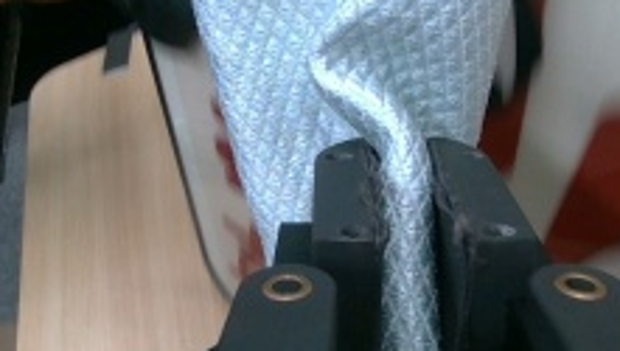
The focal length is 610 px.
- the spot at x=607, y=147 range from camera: 125 millimeters
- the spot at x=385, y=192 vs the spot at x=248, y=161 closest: the spot at x=385, y=192
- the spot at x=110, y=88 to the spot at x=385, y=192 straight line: 403 millimeters
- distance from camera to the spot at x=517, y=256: 74 millimeters
